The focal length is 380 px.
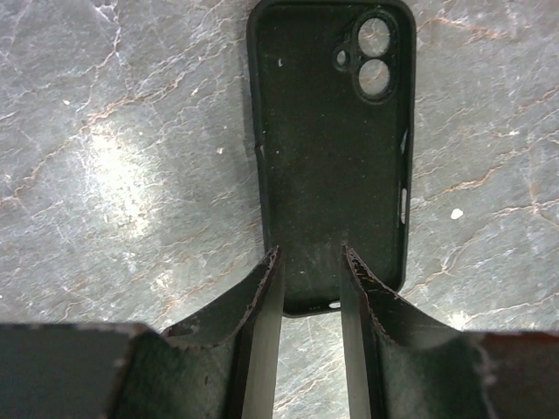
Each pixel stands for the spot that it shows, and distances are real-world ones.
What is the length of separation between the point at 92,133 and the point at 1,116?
32 millimetres

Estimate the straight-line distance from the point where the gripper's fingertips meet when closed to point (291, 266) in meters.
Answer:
0.051

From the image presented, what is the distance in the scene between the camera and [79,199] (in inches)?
6.76

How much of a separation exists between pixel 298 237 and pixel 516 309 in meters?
0.167

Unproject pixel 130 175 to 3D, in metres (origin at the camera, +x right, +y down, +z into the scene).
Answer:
(-0.065, -0.015, 0.172)

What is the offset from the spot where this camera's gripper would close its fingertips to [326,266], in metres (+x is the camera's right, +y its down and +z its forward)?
(0.013, 0.012, 0.054)

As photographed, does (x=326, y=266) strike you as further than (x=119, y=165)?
Yes

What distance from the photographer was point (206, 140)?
0.173m

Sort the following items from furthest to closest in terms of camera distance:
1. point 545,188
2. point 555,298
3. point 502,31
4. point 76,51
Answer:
point 555,298 > point 545,188 > point 502,31 > point 76,51

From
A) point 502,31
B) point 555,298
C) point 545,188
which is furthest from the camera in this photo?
point 555,298

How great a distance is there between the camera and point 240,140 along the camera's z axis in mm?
176

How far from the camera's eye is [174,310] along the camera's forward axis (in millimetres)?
196

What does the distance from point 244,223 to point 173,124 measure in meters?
0.056

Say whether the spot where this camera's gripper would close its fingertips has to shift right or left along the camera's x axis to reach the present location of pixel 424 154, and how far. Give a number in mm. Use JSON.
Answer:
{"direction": "right", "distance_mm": 65}

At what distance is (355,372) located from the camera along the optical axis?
0.089m

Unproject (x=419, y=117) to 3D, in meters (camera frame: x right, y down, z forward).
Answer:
(0.072, -0.047, 0.188)

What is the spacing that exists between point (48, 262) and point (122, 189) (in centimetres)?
4.7

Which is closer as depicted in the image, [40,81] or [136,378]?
[136,378]

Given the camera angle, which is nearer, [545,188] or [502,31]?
[502,31]

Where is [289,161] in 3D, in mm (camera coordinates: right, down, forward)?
(5, -23, 181)

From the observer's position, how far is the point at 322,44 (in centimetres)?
16.7

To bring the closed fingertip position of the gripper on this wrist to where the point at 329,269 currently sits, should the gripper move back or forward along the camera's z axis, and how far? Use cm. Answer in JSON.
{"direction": "forward", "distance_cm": 5.4}

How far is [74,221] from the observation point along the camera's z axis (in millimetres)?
174

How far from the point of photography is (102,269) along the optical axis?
18.3cm

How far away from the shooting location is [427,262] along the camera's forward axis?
0.215 metres

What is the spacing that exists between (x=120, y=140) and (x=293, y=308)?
11.9cm
